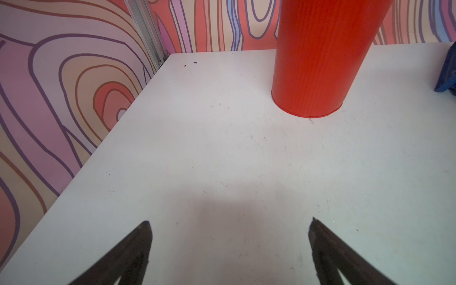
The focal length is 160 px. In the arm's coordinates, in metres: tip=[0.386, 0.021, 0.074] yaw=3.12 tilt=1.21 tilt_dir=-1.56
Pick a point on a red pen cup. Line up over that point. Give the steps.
Red pen cup: pixel (320, 62)
Spot straight below the gripper: (235, 251)
Offset right in the image ≈ 0.101 m
Offset up in the image ≈ 0.145 m
Image right, in the arm's axes = (cos(yaw), sin(yaw)) = (cos(3.12), sin(3.12)) = (-1.000, 0.022)
Image up, in the arm's axes = (-sin(yaw), cos(yaw)) = (-0.022, -1.000)
Move = offset right × image right + offset up × image up = 0.101 × (-1.000, 0.022) + 0.145 × (-0.022, -1.000) = (-0.104, -0.143) m
Target = tip + move = (0.386, 0.021) + (-0.104, -0.143) = (0.282, -0.122) m
Distance to move = √((-0.104)² + (-0.143)²) = 0.177 m
Lined up before the move (within 0.02 m)? 0.177 ≥ 0.02, so no
